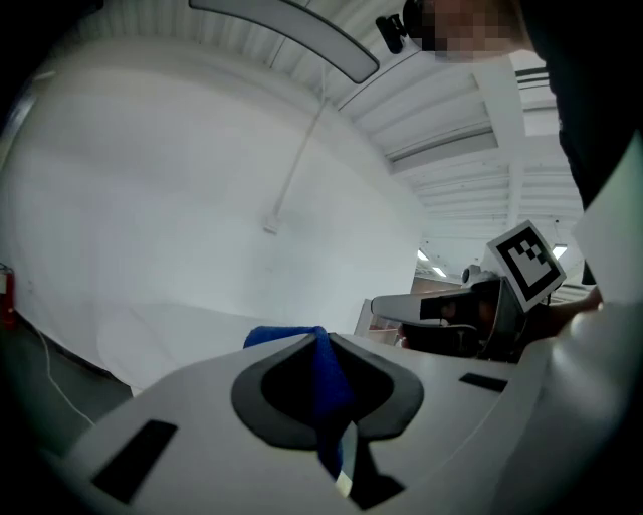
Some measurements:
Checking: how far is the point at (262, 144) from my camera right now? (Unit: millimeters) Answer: 809 millimeters.
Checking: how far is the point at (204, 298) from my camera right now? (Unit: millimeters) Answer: 708 millimeters.
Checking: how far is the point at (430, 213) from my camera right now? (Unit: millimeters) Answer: 2232 millimeters.
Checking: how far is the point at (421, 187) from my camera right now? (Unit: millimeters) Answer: 1764 millimeters.
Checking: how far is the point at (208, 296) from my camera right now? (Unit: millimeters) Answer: 720 millimeters.
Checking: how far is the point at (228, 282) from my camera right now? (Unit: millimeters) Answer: 781 millimeters.
